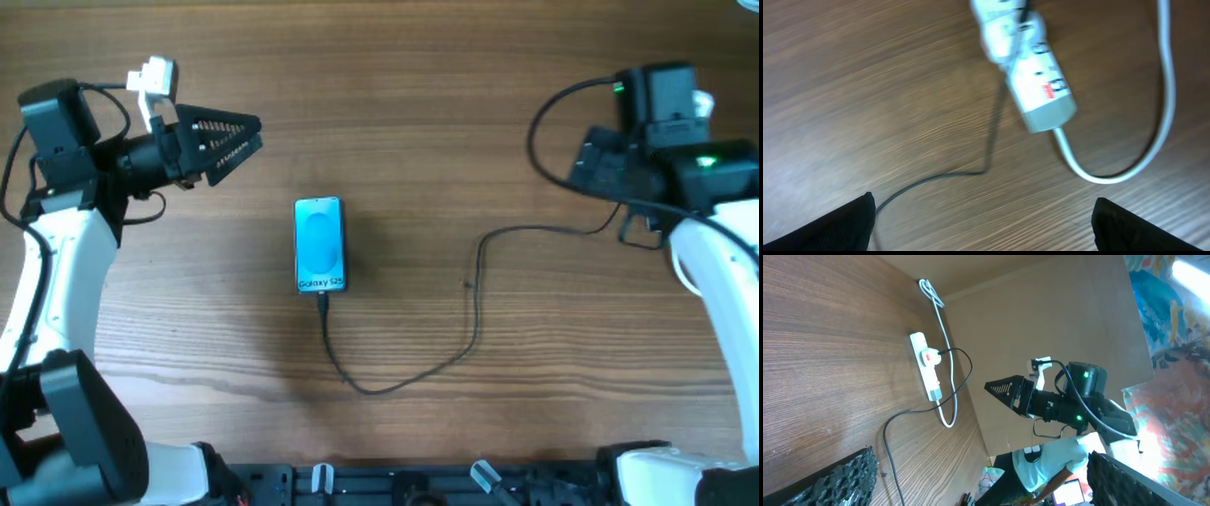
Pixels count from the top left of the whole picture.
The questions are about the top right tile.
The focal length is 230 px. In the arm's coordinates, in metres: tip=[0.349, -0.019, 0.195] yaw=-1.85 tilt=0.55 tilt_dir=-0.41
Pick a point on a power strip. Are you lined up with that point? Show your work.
Power strip: at (1032, 77)
Where the gripper would land: (972, 169)
Offset right in the picture ≈ 0.074 m
Offset up in the picture ≈ 0.118 m
Picture right, in the arm's axes = (cos(yaw), sin(yaw)) = (cos(-1.85), sin(-1.85)) = (-0.276, -0.961)
Picture up, in the arm's axes = (-sin(yaw), cos(yaw)) = (0.961, -0.276)
Move = offset right × picture right + offset up × picture up = 0.074 × (-0.276, -0.961) + 0.118 × (0.961, -0.276) = (0.093, -0.104) m
Goal = tip + move = (0.349, -0.019) + (0.093, -0.104) = (0.442, -0.123) m
Length of the move = √(0.093² + (-0.104)²) = 0.140 m
Lined up (within 0.02 m)? 0.140 ≥ 0.02, so no
